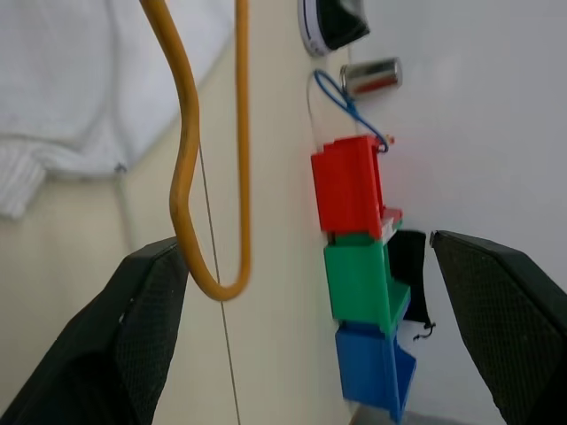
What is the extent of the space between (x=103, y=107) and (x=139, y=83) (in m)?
0.032

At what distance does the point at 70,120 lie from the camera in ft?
0.552

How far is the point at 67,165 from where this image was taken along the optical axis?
6.56 inches

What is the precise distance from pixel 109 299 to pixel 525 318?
7.7cm

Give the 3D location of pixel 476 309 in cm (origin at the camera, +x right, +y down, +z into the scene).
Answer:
(4.5, 2.3, 8.0)

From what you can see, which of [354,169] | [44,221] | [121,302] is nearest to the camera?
[121,302]

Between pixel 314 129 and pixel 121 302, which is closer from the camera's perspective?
pixel 121 302

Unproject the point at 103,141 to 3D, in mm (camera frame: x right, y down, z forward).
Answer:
(-92, -36, 182)

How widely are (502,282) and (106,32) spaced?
21.4cm

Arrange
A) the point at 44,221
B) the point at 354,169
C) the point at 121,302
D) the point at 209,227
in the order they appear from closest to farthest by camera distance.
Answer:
the point at 121,302
the point at 44,221
the point at 209,227
the point at 354,169

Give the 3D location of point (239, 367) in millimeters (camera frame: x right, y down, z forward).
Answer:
(-34, 135, 300)

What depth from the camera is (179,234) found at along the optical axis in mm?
87

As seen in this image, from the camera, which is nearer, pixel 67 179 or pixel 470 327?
pixel 470 327

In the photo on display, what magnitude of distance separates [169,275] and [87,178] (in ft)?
0.424

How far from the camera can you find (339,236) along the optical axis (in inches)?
18.37

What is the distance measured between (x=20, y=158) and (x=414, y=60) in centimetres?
56.6

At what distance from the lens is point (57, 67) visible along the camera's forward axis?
16.4 centimetres

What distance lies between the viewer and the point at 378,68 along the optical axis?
52.6cm

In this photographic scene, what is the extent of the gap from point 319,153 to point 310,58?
133mm

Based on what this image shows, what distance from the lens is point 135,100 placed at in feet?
0.666

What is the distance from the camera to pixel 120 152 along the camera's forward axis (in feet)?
0.629

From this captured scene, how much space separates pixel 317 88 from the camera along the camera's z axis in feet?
1.576

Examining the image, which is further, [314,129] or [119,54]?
[314,129]
